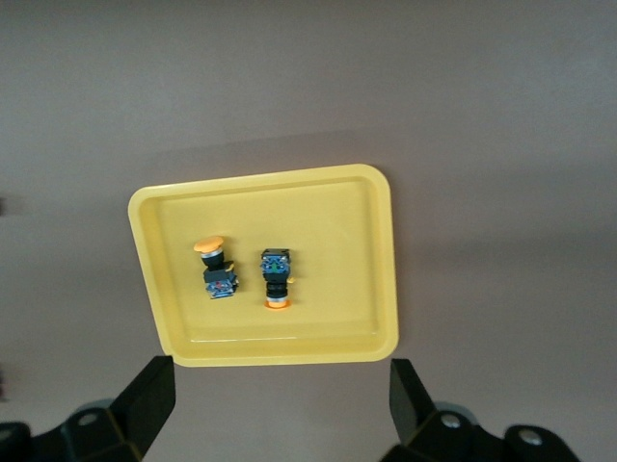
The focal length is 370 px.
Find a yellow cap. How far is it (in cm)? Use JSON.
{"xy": [208, 244], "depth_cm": 47.7}
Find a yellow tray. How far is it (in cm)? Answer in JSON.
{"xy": [329, 214], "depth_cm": 47.8}
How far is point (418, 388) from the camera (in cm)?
12.4
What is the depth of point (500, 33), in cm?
40.2
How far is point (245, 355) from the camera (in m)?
0.527
